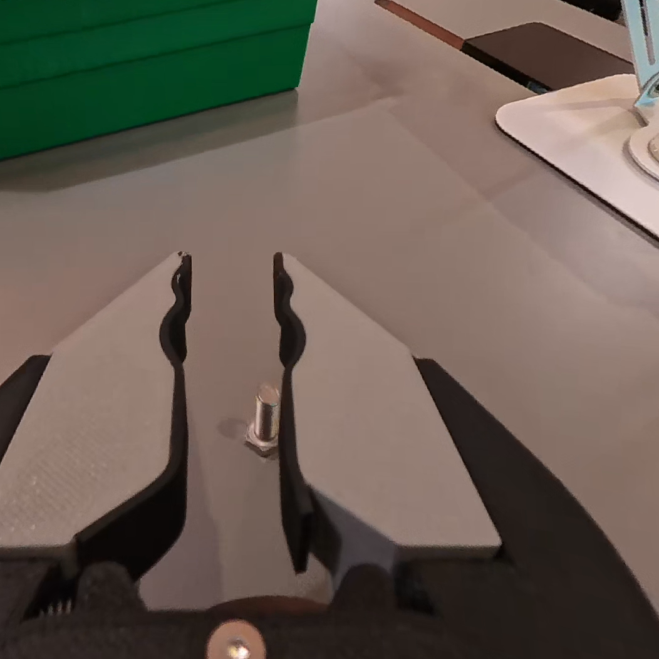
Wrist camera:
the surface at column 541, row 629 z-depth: 6.3 centimeters
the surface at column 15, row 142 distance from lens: 29.7 centimeters
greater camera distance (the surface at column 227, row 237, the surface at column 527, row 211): The surface at column 527, row 211
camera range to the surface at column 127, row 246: 27.4 centimeters
